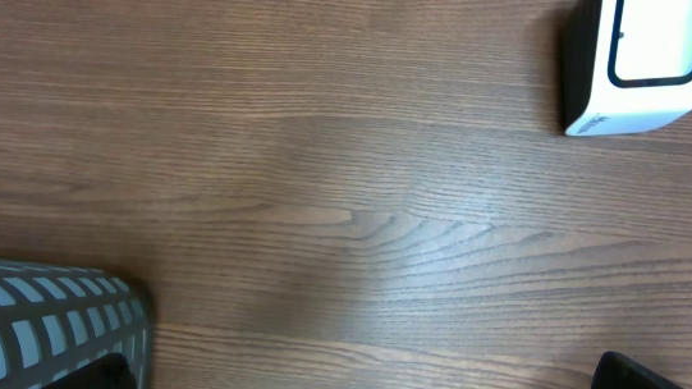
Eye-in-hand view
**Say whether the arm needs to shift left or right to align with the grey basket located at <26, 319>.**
left

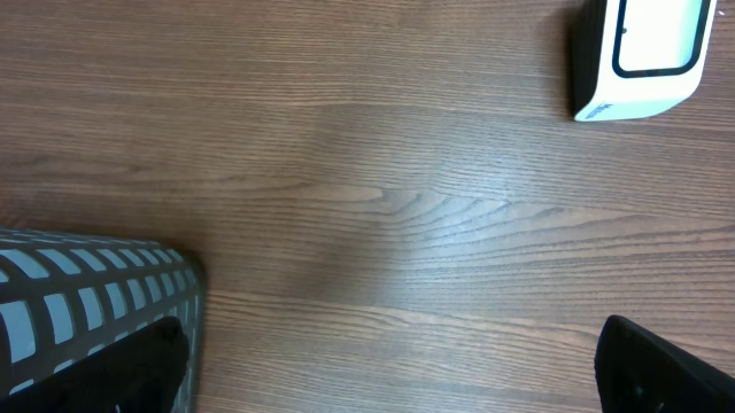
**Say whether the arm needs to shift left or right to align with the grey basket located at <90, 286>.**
left

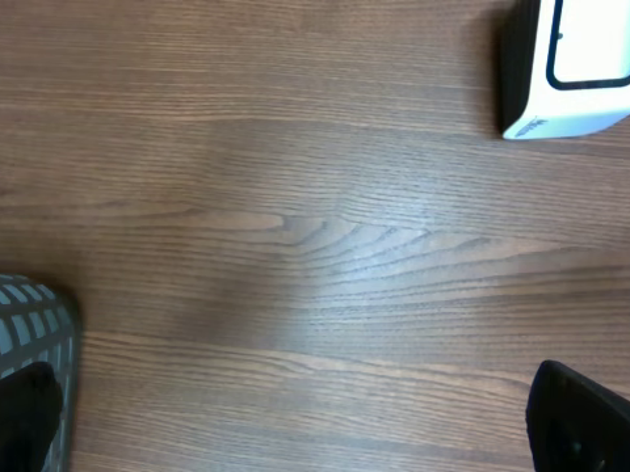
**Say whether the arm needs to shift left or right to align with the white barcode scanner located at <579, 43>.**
right

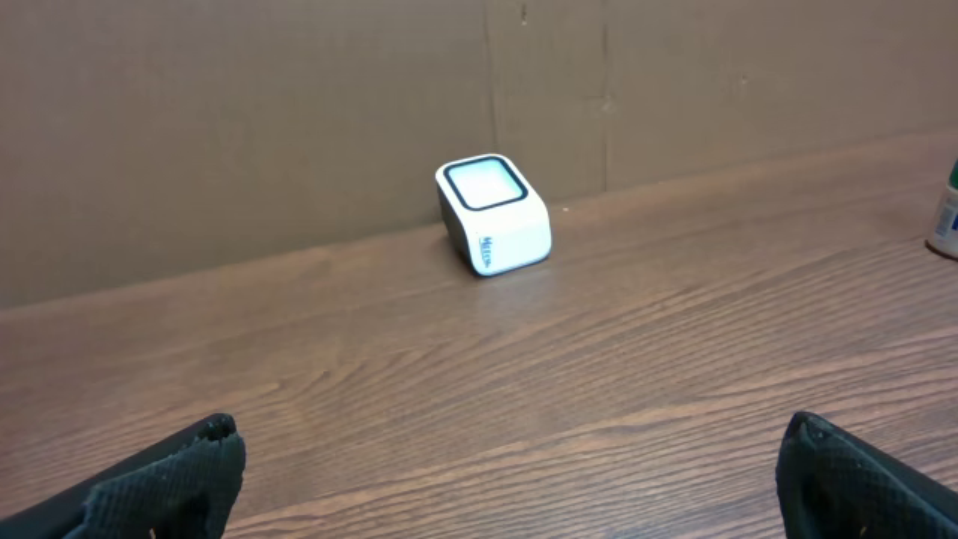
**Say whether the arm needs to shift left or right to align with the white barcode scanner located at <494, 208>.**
right

